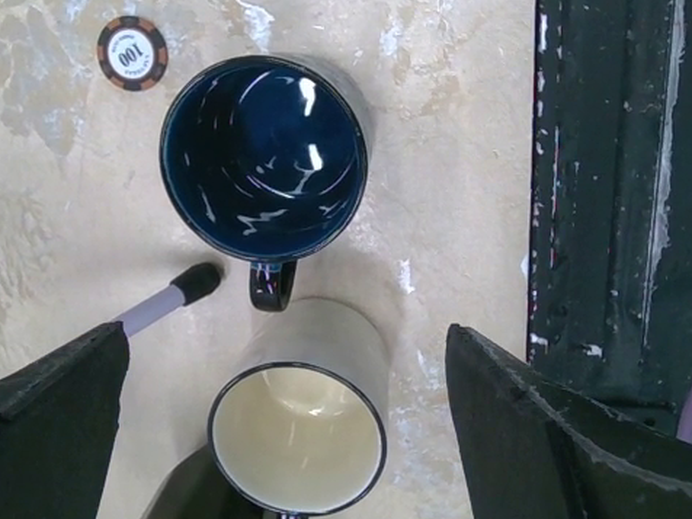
Operator: How big is the depth gap between point (372, 220) and point (268, 355), in meters?
Robot: 0.054 m
Operator: From point (284, 95), how far is point (372, 220), in meters?
Robot: 0.085 m
Operator: Point (432, 87) — depth, in meters?
Robot: 0.324 m
